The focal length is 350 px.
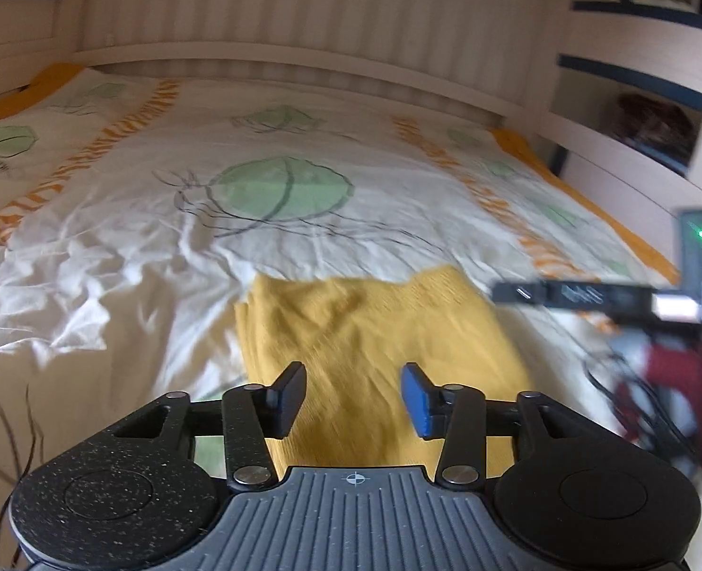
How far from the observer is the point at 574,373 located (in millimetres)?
287

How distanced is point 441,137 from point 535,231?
634 mm

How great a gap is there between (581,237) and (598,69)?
2.439 ft

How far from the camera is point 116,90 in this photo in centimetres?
81.7

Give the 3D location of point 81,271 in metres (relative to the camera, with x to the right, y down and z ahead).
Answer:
(-0.262, -0.015, 0.270)

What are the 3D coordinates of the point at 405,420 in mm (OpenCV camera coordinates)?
(32, 80, 196)

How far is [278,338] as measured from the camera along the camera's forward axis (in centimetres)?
22.6

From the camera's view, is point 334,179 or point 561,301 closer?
point 561,301

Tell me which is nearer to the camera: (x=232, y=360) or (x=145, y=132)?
(x=232, y=360)

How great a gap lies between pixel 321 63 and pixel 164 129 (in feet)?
2.11

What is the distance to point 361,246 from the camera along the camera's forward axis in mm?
428

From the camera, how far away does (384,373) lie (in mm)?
224

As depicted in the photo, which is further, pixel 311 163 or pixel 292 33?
pixel 292 33

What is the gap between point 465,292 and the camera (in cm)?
29.5

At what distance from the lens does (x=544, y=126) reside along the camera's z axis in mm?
1138

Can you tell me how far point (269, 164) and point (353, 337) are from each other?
480 mm

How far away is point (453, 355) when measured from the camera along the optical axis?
0.24 metres
